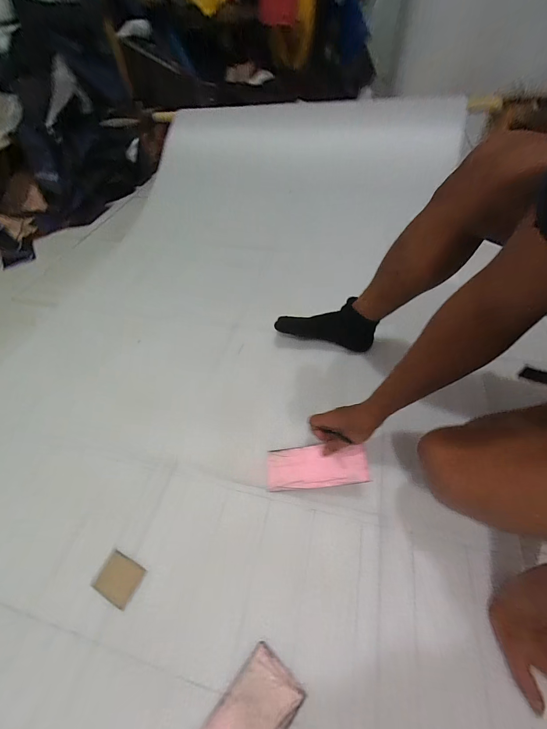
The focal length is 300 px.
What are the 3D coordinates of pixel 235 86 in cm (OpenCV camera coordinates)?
(-24.0, -174.2, 188.5)

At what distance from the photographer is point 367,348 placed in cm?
73.0

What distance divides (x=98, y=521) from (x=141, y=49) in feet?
6.535

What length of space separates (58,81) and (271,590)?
6.244ft

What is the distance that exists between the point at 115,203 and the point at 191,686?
1713 mm

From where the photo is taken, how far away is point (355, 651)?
16.70 inches

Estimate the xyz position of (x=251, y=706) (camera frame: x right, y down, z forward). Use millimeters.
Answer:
(-28, 443, 390)

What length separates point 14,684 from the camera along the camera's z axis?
0.421m

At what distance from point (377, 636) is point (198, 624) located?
26.0cm

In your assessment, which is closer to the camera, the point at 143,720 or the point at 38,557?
the point at 143,720

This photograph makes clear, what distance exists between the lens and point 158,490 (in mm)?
570

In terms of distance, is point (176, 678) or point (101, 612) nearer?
point (176, 678)

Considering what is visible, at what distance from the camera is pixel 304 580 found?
478 millimetres

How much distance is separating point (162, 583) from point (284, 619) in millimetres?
199

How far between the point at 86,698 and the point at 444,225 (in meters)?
0.828

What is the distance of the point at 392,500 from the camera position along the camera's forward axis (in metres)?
0.531

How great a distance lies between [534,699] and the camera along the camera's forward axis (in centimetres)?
36.4

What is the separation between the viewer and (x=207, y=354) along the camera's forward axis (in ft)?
2.658

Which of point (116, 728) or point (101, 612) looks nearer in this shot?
point (116, 728)

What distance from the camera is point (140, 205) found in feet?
4.910

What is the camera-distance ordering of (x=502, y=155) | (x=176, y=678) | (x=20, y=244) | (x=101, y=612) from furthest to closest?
(x=20, y=244) → (x=101, y=612) → (x=176, y=678) → (x=502, y=155)

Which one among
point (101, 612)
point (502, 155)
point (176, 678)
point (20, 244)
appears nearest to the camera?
point (502, 155)

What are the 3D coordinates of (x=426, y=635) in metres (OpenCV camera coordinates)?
(0.217, 0.386, 0.429)
